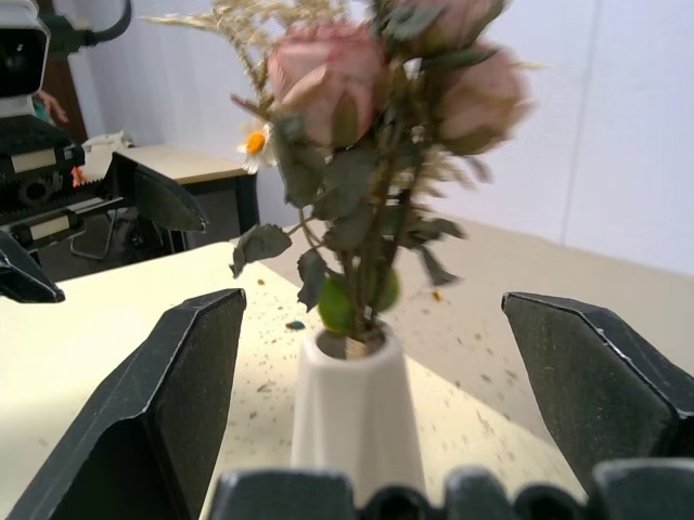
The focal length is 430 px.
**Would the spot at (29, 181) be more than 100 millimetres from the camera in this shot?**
Yes.

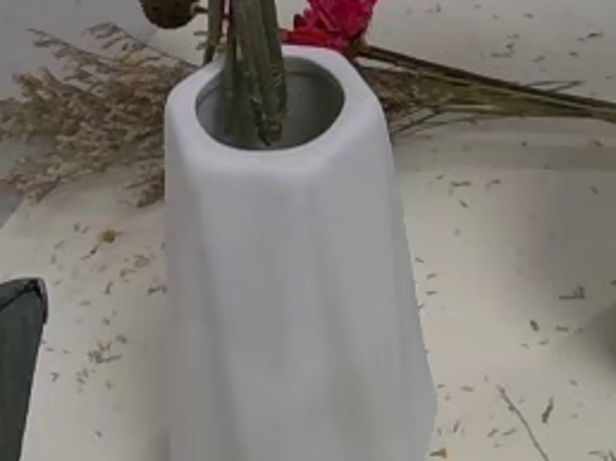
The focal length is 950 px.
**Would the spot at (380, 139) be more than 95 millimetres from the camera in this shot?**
Yes.

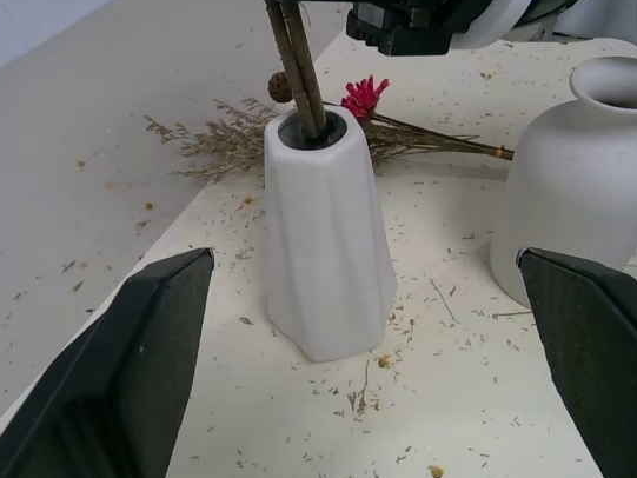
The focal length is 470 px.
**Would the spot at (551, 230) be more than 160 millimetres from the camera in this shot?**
Yes.

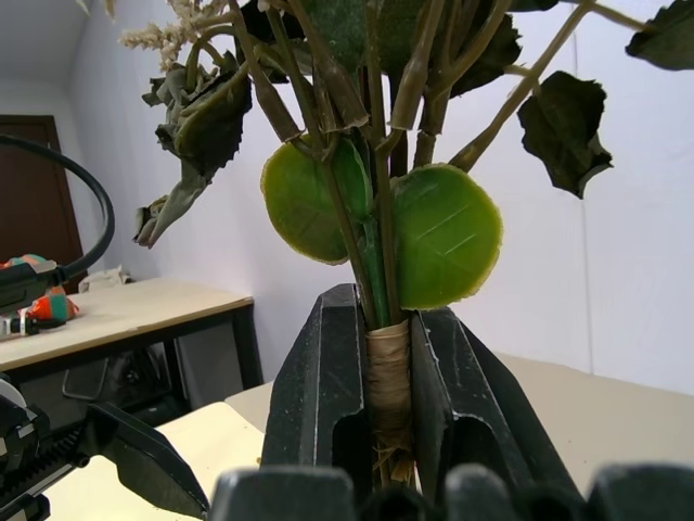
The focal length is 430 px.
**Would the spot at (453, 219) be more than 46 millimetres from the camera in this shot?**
Yes.

